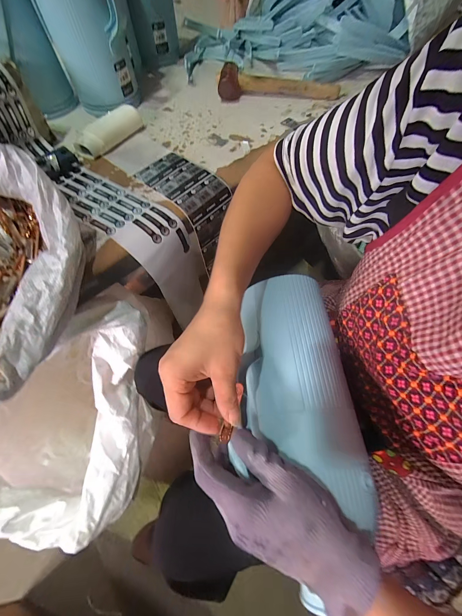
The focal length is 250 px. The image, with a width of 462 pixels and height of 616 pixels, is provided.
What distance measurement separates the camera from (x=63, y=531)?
1.181ft

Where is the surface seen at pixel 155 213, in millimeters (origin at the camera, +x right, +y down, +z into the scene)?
(-125, -156, 412)

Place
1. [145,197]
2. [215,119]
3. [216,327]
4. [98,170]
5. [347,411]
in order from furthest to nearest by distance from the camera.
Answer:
[215,119] → [98,170] → [145,197] → [347,411] → [216,327]

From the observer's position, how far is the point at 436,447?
9.45 inches

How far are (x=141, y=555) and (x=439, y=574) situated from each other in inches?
24.59

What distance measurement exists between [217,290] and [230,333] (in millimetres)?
45

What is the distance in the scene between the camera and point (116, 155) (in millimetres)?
493

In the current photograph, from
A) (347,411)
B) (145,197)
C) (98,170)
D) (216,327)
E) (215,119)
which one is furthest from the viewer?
(215,119)

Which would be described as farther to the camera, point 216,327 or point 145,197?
point 145,197

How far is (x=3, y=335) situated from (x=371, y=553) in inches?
15.67

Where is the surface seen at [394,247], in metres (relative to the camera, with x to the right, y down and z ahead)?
(0.170, -0.063, 0.259)

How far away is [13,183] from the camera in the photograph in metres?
0.332

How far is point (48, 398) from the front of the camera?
499 millimetres

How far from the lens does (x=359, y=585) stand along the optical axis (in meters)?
0.165

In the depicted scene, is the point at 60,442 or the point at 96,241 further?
the point at 60,442

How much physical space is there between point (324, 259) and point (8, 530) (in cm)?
118.5

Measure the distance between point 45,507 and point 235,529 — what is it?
35.2 centimetres

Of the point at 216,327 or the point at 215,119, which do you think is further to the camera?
the point at 215,119

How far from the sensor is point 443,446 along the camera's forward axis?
0.231 meters

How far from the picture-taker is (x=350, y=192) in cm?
27.4

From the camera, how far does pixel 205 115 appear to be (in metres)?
0.561

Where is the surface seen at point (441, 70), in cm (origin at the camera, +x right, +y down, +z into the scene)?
(14.7, -16.6, 17.4)

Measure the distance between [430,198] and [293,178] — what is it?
0.142m
